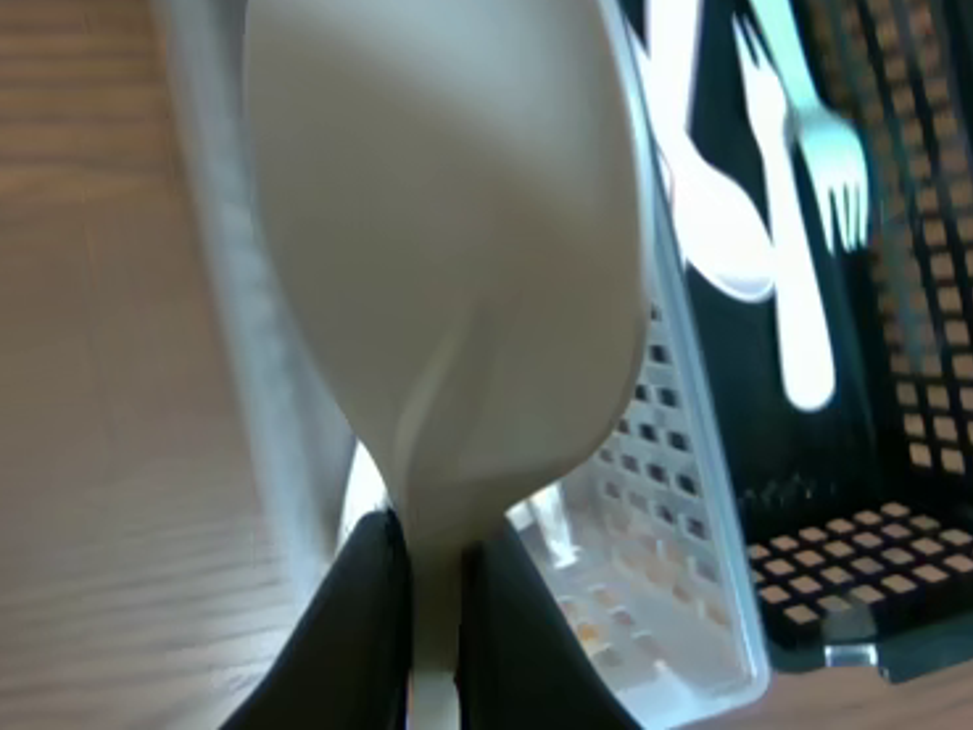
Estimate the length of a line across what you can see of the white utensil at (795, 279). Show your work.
Actual size ≈ 14.3 cm
Endpoints: (764, 47), (813, 410)
Size in pixels = sqrt((813 - 764)^2 + (410 - 47)^2) = 366 px
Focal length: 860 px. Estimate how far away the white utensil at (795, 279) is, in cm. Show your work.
Distance from the camera = focal length * actual size / size in pixels = 860 * 14.3 / 366 = 33.6 cm
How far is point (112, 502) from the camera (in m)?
0.301
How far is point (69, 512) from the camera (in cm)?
29.9
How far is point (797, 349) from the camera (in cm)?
33.4
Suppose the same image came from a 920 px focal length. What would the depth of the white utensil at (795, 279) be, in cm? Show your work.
Distance from the camera = focal length * actual size / size in pixels = 920 * 14.3 / 366 = 35.9 cm
